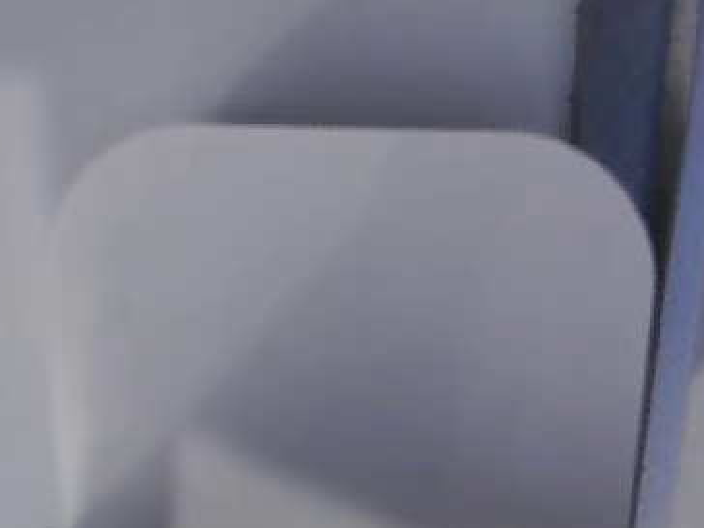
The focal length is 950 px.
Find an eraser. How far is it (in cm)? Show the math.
Location: (351, 412)
Edge pixels: (80, 509), (629, 513)
Span in pixels = sqrt((629 - 80)^2 + (513 - 509)^2) = 549 px
Actual span ≈ 5.9 cm
Depth = focal length * actual span / span in pixels = 950 * 5.9 / 549 = 10.2 cm
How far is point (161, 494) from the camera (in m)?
0.101
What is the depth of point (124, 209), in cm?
9.5
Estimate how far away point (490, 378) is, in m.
0.097
